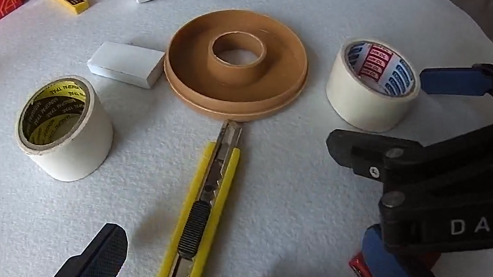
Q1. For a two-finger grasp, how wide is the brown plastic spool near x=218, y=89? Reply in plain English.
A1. The real width of the brown plastic spool near x=218, y=89 is roughly 8.0 centimeters.

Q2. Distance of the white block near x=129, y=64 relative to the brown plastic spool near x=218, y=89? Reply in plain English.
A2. From the brown plastic spool near x=218, y=89 to the white block near x=129, y=64 it is 5.6 centimeters.

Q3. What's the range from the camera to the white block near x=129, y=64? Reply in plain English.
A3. Looking through the camera, the white block near x=129, y=64 is about 15.1 centimeters away.

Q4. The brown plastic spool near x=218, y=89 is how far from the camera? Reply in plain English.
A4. The z-distance from the camera to the brown plastic spool near x=218, y=89 is 15.2 centimeters.

